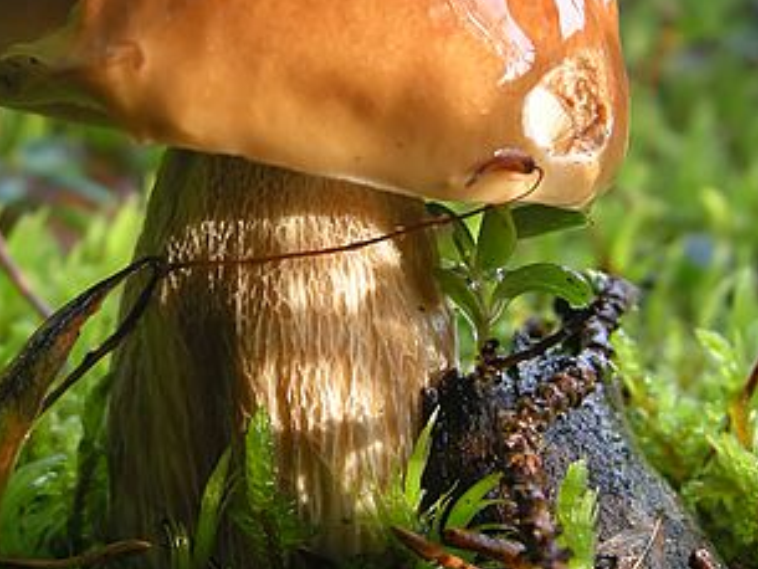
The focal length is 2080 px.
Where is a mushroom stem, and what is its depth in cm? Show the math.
Location: (277, 344)
Opposite edges: (192, 528), (326, 180)
Size in the image = √((326 - 192)² + (528 - 180)²) = 373 px
Real size ≈ 4.7 cm
Distance = focal length · real size / size in the image = 2080 · 4.7 / 373 = 26.2 cm
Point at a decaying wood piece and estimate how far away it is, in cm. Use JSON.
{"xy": [572, 438], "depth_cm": 27.0}
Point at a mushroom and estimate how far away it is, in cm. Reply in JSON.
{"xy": [294, 88], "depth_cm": 22.5}
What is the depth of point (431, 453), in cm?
26.7
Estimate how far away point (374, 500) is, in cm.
26.2
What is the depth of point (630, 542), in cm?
26.2
